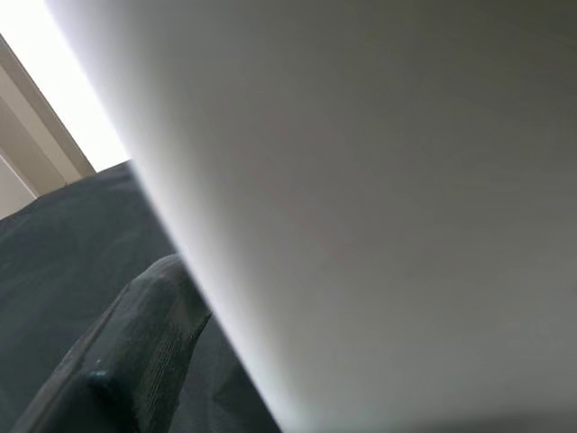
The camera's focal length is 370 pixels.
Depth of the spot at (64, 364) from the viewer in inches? 2.4 in
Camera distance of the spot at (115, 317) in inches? 2.6 in
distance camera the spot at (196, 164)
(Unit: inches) 3.0 in
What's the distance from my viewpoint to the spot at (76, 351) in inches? 2.4 in
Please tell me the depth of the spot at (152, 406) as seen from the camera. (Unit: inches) 2.6 in
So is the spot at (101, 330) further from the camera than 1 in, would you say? Yes
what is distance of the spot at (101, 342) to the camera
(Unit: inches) 2.4 in
